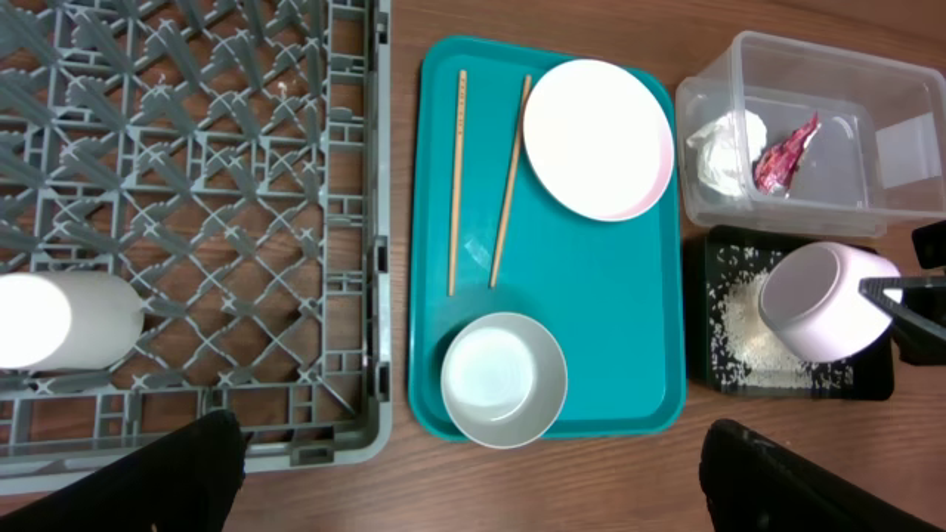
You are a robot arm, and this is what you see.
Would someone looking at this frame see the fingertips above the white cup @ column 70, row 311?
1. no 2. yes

1

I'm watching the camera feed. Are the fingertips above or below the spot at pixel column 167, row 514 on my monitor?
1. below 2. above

2

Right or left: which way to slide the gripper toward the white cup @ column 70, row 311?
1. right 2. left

2

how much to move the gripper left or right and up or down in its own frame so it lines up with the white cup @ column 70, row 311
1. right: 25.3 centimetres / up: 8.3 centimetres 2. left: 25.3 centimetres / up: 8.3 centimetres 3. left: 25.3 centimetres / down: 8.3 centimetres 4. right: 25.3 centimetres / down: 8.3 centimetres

3

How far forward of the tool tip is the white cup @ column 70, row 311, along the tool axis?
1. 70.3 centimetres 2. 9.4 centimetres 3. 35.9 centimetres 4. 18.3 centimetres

4

